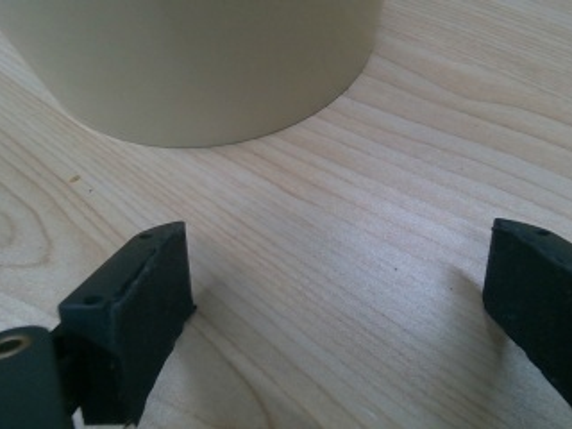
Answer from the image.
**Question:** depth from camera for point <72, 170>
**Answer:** Estimated at 127 mm.

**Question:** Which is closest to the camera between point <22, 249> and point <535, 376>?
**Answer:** Closer: point <535, 376>

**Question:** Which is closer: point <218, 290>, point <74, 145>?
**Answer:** Point <218, 290> is nearer the lens.

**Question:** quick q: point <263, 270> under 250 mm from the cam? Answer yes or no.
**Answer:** Yes

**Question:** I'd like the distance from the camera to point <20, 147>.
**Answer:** The camera is 132 mm from point <20, 147>.

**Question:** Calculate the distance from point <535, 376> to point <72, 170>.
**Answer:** 144 mm

